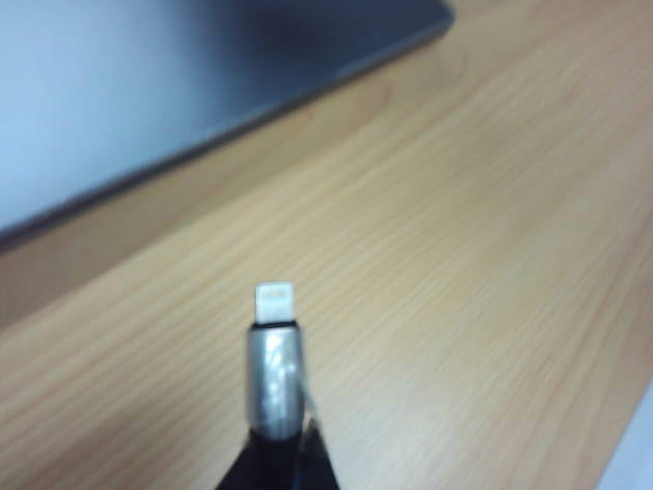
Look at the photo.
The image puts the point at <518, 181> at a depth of 0.249m.
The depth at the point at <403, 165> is 0.221m.
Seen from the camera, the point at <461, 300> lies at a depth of 0.205m.
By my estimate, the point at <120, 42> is 0.162m from the camera.
